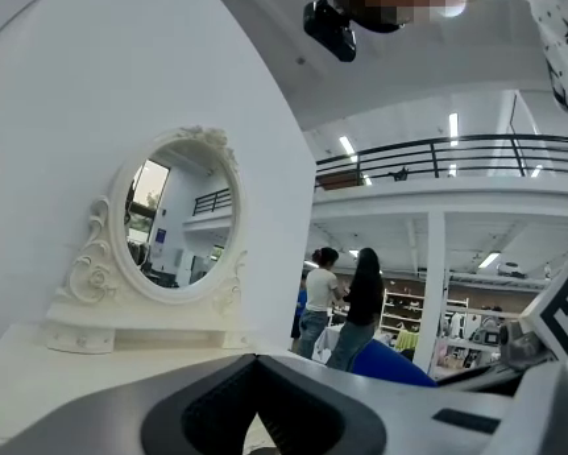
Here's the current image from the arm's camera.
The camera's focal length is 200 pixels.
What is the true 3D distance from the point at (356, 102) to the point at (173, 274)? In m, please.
4.76 metres
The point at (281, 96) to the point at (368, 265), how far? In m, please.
1.50 metres
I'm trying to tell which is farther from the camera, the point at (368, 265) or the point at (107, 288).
The point at (368, 265)
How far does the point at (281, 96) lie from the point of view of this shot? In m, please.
1.27 metres
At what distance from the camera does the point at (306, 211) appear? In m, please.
1.41 metres
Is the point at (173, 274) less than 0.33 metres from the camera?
No
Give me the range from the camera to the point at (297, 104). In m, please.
4.41 metres
